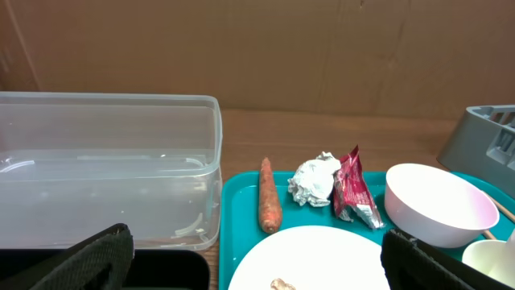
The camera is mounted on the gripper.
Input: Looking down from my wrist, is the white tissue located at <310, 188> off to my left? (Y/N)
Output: N.
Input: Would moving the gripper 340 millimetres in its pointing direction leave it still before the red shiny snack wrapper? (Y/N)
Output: N.
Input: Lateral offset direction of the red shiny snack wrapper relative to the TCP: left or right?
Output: Right, judging by the image.
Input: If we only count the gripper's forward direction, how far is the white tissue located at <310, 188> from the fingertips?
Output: 205 millimetres in the pointing direction.
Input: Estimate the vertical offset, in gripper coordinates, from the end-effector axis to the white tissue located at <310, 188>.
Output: Go 122 millimetres down.
